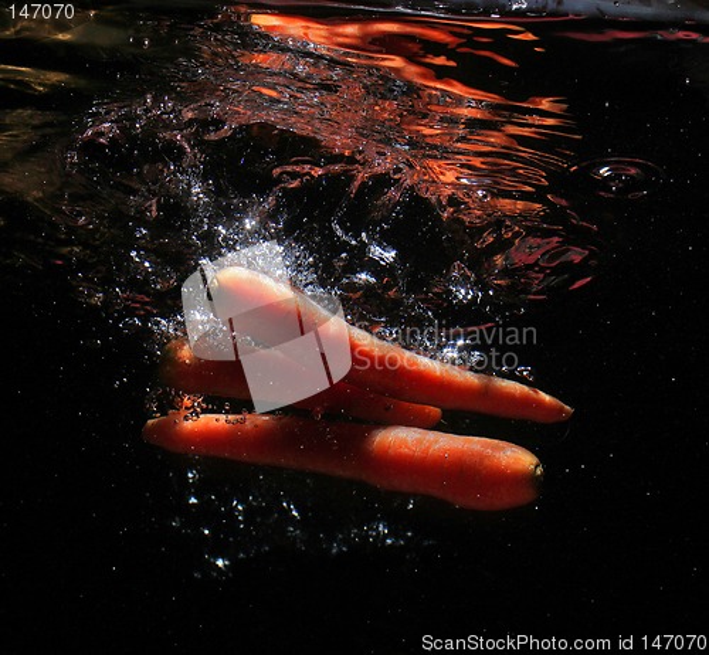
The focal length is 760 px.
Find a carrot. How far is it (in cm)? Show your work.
Pixel: (365, 455)
Edge pixels: (146, 424), (538, 478)
Apparent size = √((538 - 146)² + (478 - 424)²) = 396 px
Physical size ≈ 17.5 cm
Depth = focal length · physical size / apparent size = 760 · 17.5 / 396 = 33.6 cm
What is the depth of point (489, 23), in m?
0.286
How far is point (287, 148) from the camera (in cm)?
36.9
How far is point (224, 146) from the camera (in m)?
0.369
